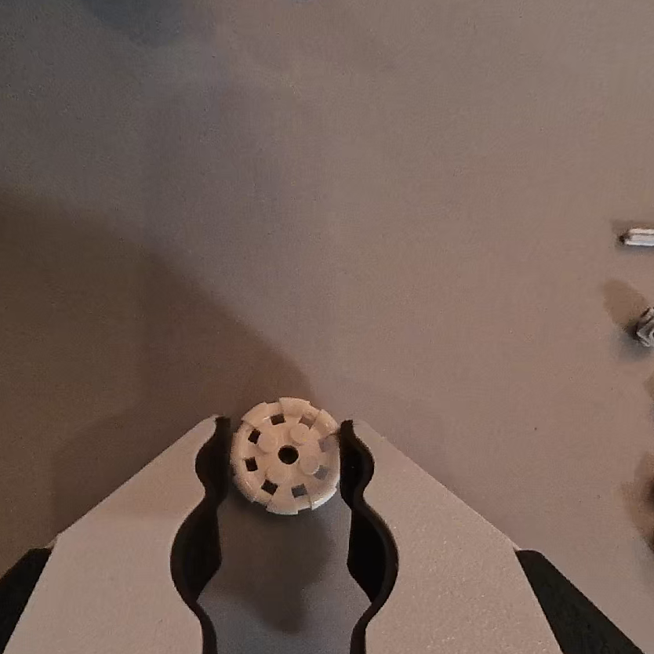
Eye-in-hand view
Of point (4,376) and point (143,11), the lower depth value goes to point (4,376).
Of point (65,644) and point (630,530), the lower depth value goes to point (65,644).
Of point (584,460) and point (189,40), the lower depth value goes to point (584,460).
The straight-line distance between point (584,460) and point (4,376) is 6.0 inches.
